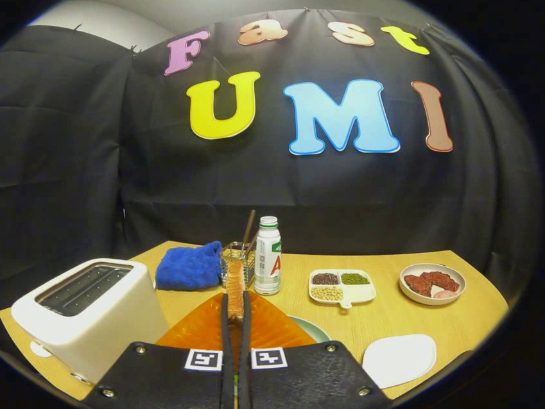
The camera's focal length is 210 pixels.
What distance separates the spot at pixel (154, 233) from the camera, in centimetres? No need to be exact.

85 centimetres

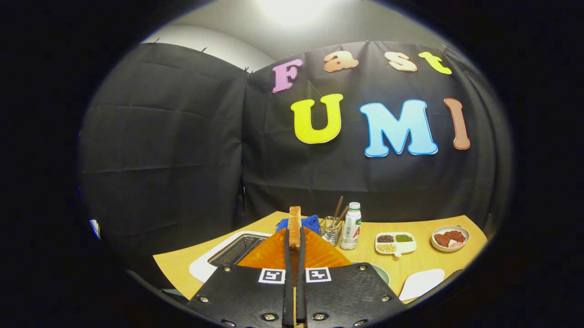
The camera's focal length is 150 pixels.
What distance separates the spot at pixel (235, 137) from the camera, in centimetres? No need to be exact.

101 centimetres

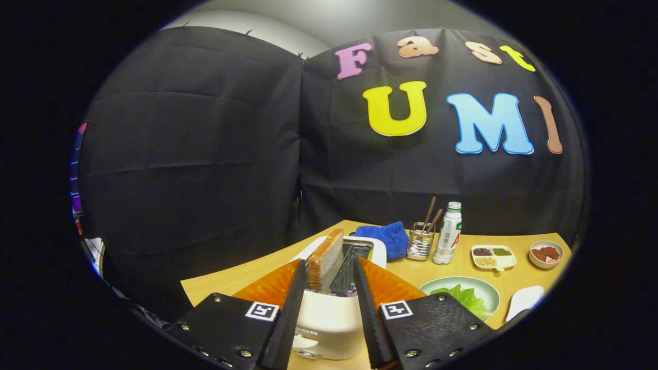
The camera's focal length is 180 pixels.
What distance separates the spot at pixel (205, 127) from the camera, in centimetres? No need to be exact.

60 centimetres

